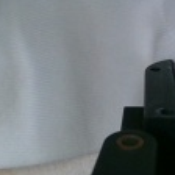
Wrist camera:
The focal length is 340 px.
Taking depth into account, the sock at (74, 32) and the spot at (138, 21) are 24 millimetres apart.
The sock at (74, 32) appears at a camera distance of 127 millimetres.
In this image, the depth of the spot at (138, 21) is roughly 120 millimetres.
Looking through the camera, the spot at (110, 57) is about 123 millimetres away.
